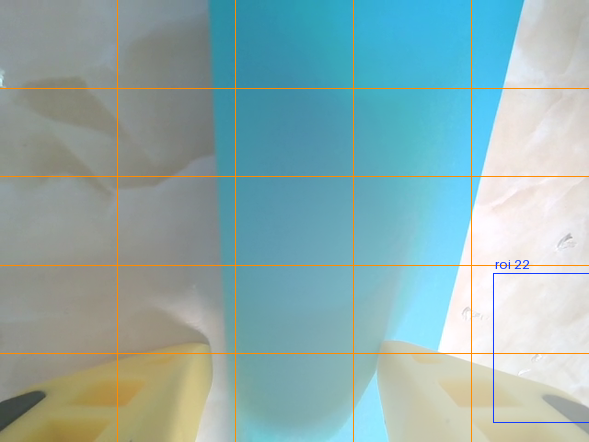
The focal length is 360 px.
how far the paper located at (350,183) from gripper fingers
5 cm
